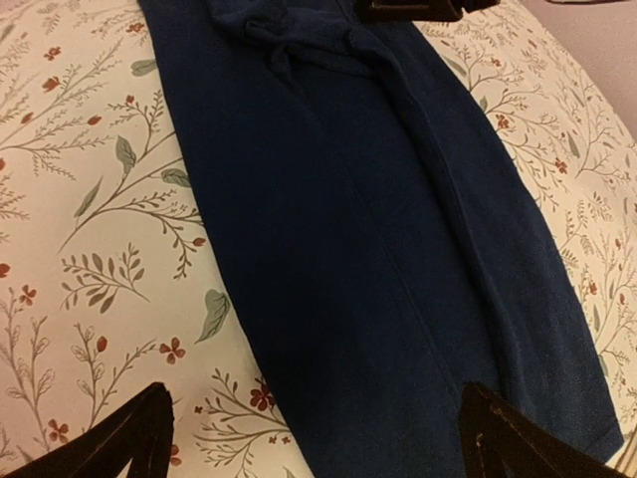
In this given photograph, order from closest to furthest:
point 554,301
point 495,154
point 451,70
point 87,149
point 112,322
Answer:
point 112,322, point 87,149, point 554,301, point 495,154, point 451,70

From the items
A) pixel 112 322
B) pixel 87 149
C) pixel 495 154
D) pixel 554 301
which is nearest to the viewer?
pixel 112 322

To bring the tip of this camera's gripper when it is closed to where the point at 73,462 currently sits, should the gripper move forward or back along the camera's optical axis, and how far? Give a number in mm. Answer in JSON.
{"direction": "back", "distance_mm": 46}

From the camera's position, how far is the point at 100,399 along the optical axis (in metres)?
0.133

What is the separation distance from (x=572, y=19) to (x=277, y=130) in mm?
532

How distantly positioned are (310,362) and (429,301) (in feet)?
0.246

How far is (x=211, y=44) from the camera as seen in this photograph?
0.209 meters

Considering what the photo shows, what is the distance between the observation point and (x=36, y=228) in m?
0.151

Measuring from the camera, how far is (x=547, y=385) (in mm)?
175

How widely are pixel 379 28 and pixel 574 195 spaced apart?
230mm

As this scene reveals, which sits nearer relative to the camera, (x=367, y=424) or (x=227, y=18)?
(x=367, y=424)

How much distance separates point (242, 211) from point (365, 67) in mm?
143

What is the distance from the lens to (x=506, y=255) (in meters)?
0.202

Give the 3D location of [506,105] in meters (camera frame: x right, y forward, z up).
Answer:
(0.176, 0.265, 0.119)

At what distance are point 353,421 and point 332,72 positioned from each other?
22.1 cm

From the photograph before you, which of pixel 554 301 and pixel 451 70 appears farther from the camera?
pixel 451 70

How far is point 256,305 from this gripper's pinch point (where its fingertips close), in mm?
78

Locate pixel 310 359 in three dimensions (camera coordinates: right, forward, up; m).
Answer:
(-0.003, 0.159, -0.062)

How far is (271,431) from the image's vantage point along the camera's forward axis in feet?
0.481

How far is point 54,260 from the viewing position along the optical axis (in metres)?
0.149

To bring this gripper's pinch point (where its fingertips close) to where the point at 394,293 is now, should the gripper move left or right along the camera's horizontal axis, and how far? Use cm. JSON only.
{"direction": "right", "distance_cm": 4.3}

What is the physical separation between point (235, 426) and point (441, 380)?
11.2cm

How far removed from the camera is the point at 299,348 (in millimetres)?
160

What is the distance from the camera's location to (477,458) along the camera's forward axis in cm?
7.7

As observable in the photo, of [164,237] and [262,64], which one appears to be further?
[262,64]

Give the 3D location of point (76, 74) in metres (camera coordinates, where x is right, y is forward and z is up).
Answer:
(-0.177, 0.189, 0.118)

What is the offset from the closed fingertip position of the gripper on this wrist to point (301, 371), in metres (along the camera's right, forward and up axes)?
(-0.007, 0.063, -0.016)
